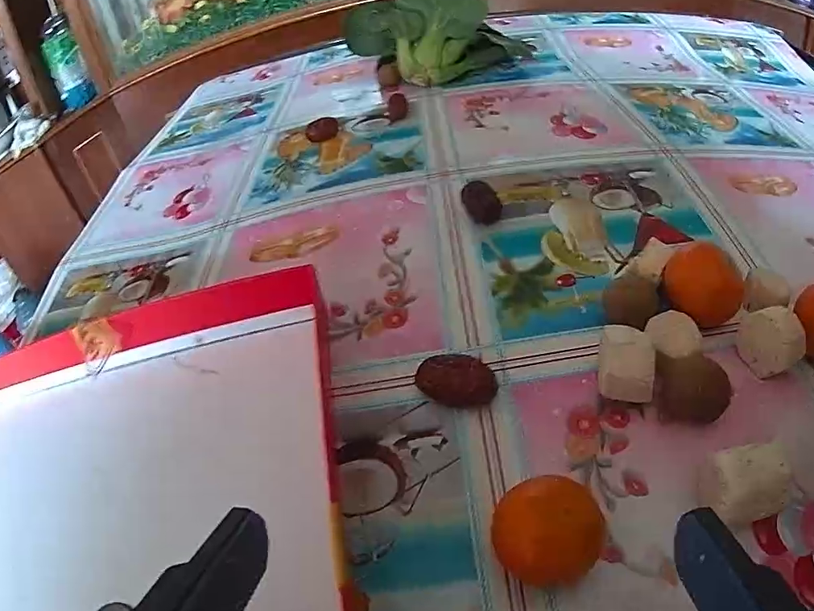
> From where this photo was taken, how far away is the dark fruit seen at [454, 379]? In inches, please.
Roughly 7.0 in from the viewpoint.
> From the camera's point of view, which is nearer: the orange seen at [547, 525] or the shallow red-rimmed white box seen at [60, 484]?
That's the orange.
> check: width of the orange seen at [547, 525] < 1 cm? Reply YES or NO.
NO
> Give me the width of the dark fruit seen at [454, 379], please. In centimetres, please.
Just about 1.9 cm.
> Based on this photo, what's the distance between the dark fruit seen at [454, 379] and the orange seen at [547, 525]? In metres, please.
About 0.068 m apart.
